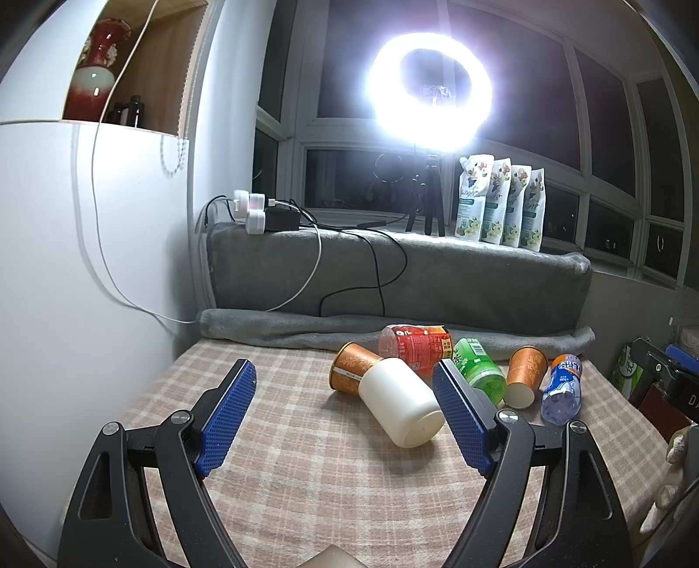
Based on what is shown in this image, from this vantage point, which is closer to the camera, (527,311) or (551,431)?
(551,431)

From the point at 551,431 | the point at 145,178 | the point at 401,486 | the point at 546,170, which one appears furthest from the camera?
the point at 546,170

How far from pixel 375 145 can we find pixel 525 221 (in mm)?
742

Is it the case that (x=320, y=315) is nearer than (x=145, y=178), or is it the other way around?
(x=145, y=178)

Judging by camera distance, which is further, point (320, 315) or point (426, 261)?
point (320, 315)

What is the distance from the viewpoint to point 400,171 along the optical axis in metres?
1.119

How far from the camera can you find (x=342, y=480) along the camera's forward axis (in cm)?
21.6

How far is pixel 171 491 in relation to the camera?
1.62 inches

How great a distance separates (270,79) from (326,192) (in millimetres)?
597

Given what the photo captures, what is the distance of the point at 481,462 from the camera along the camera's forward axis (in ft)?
0.203

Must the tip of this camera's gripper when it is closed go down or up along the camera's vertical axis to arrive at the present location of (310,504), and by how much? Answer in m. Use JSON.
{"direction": "down", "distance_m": 0.161}

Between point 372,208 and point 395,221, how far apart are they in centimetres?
12.8

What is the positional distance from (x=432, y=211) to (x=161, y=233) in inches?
20.35

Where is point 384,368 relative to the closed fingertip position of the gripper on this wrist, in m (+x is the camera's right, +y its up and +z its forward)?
(0.046, -0.055, 0.171)

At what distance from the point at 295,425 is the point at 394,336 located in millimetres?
176

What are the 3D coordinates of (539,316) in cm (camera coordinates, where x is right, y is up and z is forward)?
(40.1, -5.4, 44.6)

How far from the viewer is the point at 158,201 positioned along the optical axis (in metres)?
0.361

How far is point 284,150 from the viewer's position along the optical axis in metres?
1.035

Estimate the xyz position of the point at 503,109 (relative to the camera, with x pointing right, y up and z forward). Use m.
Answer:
(0.783, 0.896, 0.933)

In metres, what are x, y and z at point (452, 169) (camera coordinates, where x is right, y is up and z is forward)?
(0.504, 0.570, 1.099)

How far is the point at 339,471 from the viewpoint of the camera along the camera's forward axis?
0.750 ft

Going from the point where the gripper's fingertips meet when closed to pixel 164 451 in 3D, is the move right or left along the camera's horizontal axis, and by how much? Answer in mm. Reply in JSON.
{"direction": "left", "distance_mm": 51}

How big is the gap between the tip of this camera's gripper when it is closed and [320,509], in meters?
0.172

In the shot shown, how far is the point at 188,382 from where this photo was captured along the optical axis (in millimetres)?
330

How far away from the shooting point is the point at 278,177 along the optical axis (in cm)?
106.3

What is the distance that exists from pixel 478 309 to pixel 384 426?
30.1cm

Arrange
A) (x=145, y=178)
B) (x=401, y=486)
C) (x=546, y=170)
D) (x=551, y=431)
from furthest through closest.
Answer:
(x=546, y=170) → (x=145, y=178) → (x=401, y=486) → (x=551, y=431)
